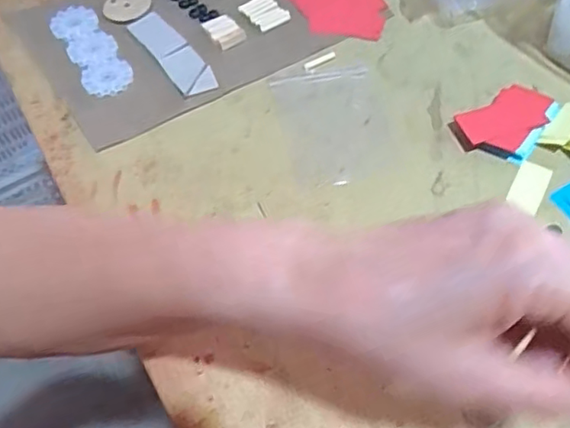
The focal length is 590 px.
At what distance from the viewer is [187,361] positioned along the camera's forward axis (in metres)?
0.331

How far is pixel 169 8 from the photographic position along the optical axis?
0.538m

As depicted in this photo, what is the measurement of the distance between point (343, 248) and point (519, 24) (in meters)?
0.386

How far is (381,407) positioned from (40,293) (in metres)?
0.180

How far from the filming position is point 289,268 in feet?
0.690

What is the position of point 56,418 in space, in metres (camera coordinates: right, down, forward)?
(-0.404, 0.362, 1.051)

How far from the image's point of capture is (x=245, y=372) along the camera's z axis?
32.7 cm

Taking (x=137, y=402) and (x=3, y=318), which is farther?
(x=137, y=402)

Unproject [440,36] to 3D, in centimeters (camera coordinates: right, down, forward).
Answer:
(13.4, -15.2, 50.6)

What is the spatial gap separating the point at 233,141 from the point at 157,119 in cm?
6.3

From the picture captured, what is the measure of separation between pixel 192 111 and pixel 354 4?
0.608ft

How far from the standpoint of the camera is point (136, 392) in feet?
3.483

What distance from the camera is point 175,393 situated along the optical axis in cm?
31.9

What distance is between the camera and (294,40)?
0.505m

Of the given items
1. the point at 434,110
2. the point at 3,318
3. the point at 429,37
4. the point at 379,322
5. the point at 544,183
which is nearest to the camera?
the point at 379,322

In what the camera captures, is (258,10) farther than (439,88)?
Yes

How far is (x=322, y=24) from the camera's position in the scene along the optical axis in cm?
51.8

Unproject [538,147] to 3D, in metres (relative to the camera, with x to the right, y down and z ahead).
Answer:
(0.181, -0.048, 0.415)

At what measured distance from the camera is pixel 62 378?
108.8 cm

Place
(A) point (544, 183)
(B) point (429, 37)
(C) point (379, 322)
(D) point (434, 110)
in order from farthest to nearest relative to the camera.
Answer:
(B) point (429, 37), (D) point (434, 110), (A) point (544, 183), (C) point (379, 322)

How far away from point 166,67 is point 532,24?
309 mm
